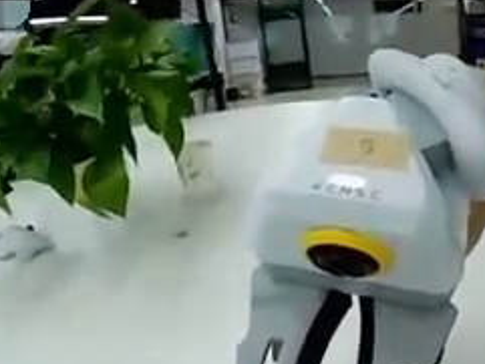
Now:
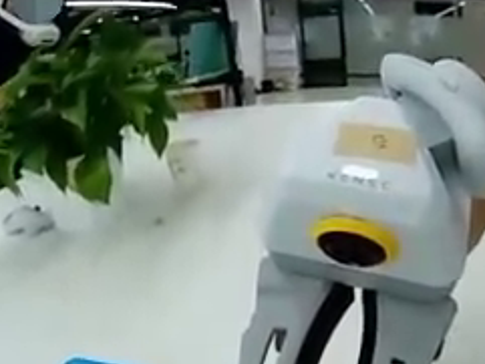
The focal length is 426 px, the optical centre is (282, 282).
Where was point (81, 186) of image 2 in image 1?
[91, 195]
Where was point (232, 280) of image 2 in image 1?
hidden
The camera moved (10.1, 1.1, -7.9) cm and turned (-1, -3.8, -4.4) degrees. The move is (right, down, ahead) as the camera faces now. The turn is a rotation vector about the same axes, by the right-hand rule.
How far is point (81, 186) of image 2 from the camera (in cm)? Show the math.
In image 1: (91, 195)
Lens distortion: too large to triangulate
Depth by eye ≈ 54.5 cm
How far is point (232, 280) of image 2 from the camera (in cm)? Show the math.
In image 1: hidden, so can't triangulate
Depth by eye ≈ 47.7 cm
